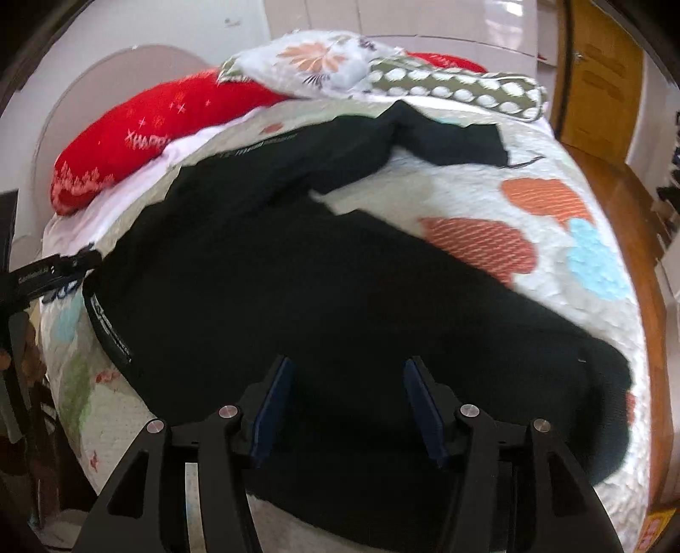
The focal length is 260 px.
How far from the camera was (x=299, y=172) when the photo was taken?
241mm

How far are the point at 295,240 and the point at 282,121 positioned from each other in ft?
1.243

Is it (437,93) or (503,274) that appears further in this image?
(437,93)

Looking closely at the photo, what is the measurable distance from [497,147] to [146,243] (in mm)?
426

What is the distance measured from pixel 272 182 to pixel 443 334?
0.213 meters

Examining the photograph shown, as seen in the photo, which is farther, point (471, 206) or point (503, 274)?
point (471, 206)

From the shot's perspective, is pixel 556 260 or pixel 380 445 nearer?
pixel 380 445

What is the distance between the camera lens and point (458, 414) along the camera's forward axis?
2.86 inches

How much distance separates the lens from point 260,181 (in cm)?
24.5

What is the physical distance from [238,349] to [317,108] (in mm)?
525

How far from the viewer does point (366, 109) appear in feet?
1.371

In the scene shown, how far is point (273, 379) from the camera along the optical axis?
9.6 centimetres

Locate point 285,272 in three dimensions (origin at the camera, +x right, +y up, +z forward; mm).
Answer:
(-43, 15, 181)

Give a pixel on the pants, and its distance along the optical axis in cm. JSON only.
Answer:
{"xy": [298, 277], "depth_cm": 17.7}

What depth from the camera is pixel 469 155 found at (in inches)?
9.47

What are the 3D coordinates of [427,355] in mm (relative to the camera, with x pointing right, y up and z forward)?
(43, -33, 133)

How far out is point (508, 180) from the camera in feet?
0.702

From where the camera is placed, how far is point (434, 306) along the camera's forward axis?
14.8 centimetres

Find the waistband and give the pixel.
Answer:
(106, 323)
